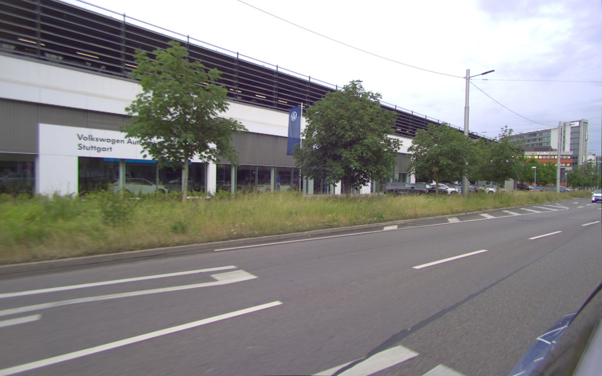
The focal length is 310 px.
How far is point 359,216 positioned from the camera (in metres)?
12.3

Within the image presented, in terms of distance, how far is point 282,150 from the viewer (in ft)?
106

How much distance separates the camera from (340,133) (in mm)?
16471

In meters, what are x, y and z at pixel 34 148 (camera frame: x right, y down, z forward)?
(-16.04, -2.08, 19.06)

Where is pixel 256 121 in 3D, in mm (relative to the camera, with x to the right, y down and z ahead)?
(-3905, -5904, 30123)

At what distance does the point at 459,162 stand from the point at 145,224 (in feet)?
71.6

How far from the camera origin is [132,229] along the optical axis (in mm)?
7412

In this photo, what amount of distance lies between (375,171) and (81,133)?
18819mm

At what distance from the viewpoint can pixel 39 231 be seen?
631cm

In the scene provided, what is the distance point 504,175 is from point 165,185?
3334 cm

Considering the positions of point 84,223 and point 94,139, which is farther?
point 94,139

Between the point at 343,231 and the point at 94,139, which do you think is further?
the point at 94,139

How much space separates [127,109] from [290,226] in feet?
30.2

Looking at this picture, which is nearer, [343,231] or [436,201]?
[343,231]

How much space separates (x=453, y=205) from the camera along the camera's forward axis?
18.3 metres

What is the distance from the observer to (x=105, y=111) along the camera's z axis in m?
21.2

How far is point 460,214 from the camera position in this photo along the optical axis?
16.7 metres

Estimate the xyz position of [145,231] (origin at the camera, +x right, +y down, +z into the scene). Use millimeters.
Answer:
(-3740, 1107, 7681)

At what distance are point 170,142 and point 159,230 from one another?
273 inches

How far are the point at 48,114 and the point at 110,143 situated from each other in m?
3.66

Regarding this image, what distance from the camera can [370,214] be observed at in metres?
12.7

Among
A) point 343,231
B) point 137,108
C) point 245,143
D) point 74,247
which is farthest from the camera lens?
point 245,143

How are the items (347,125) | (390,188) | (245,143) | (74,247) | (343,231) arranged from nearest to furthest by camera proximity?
(74,247) → (343,231) → (347,125) → (245,143) → (390,188)
